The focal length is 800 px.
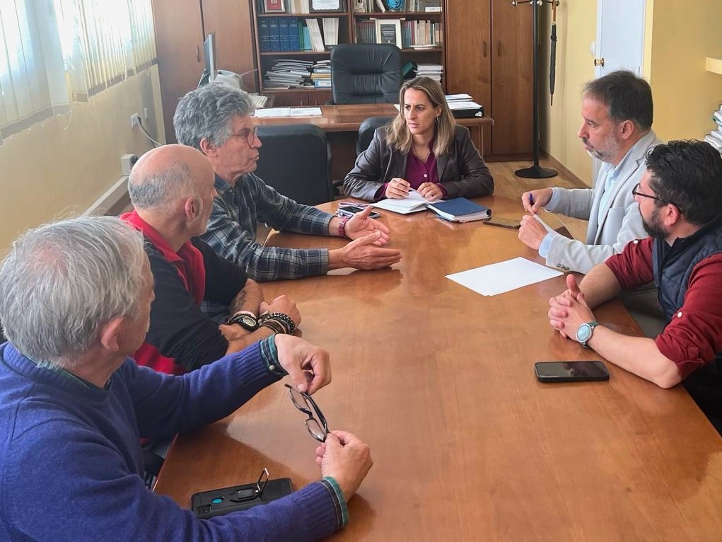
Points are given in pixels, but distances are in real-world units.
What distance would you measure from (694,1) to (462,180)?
205 centimetres

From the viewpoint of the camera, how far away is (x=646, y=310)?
239 centimetres

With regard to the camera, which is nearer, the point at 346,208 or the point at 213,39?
the point at 346,208

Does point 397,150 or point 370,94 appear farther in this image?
point 370,94

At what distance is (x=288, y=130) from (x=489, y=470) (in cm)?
269

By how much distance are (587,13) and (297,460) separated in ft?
17.3

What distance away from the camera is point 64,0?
14.0 ft

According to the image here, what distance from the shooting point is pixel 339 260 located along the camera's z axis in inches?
91.7

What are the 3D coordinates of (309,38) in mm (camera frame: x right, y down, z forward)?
(-424, -1911, 6606)

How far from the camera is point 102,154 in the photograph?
4.83 m

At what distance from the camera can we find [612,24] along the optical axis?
516cm

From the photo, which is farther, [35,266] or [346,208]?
[346,208]

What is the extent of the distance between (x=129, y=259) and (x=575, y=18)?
5725mm

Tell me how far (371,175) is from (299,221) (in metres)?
0.69

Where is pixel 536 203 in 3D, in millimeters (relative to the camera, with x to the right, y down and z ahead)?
(616, -237, 2801)

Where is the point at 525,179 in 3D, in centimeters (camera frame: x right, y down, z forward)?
(134, -75, 650)

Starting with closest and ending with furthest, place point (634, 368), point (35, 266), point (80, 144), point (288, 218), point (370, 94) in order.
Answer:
point (35, 266), point (634, 368), point (288, 218), point (80, 144), point (370, 94)

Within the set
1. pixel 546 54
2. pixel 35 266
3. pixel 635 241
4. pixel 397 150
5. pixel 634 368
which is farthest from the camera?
pixel 546 54

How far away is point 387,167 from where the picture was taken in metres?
3.35

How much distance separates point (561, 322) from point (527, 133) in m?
5.56

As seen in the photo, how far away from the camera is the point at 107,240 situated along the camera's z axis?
108 centimetres

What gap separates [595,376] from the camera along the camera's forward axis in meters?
1.58

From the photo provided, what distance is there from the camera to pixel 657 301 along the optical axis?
7.89 ft
